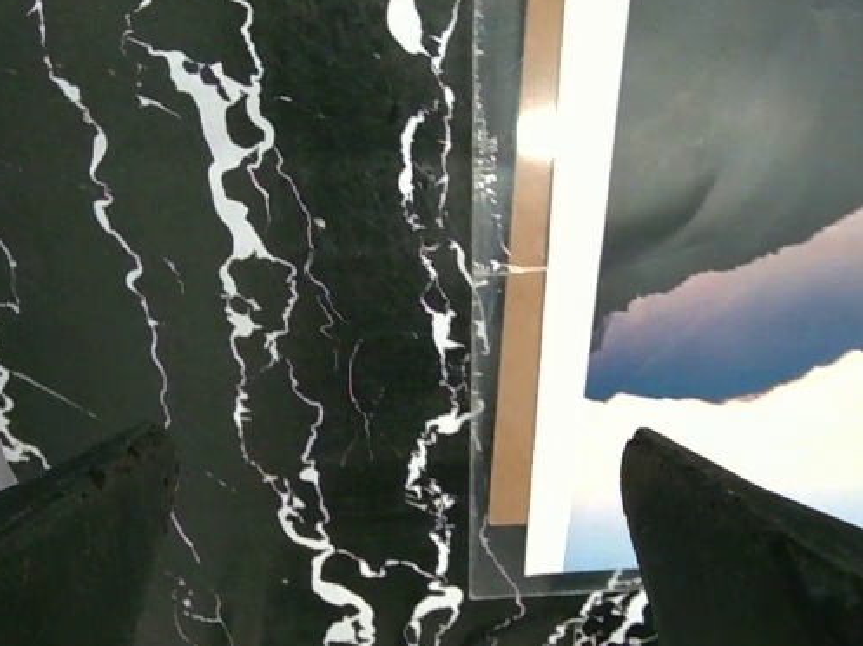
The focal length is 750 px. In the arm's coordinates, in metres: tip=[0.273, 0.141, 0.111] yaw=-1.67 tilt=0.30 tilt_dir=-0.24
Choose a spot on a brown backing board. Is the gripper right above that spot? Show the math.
Brown backing board: pixel (516, 398)
Going straight down, the gripper lands at: (387, 234)
Offset right in the picture ≈ 0.044 m
Offset up in the picture ≈ -0.061 m
Picture right, in the arm's axes = (cos(yaw), sin(yaw)) = (cos(-1.67), sin(-1.67)) = (-0.099, -0.995)
Picture up, in the arm's axes = (-sin(yaw), cos(yaw)) = (0.995, -0.099)
Move = offset right × picture right + offset up × picture up = 0.044 × (-0.099, -0.995) + (-0.061) × (0.995, -0.099) = (-0.065, -0.038) m
New position = tip + move = (0.273, 0.141) + (-0.065, -0.038) = (0.208, 0.103) m
Distance to move = √((-0.065)² + (-0.038)²) = 0.075 m
Lined up (within 0.02 m)? 0.075 ≥ 0.02, so no
